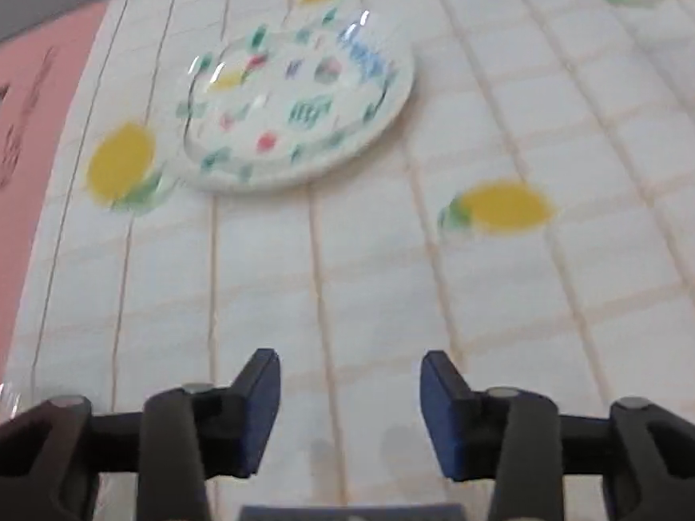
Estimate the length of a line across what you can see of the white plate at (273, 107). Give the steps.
Actual span ≈ 14.3 cm
Edge pixels: (162, 131), (413, 74)
Apparent span = √((413 - 162)² + (131 - 74)²) = 257 px
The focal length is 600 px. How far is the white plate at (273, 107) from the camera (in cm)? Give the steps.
Depth = focal length · actual span / apparent span = 600 · 14.3 / 257 = 33.4 cm
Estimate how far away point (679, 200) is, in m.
0.240
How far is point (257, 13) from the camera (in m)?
0.407
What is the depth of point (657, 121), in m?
0.269
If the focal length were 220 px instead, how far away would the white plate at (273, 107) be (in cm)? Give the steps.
Depth = focal length · actual span / apparent span = 220 · 14.3 / 257 = 12.2 cm
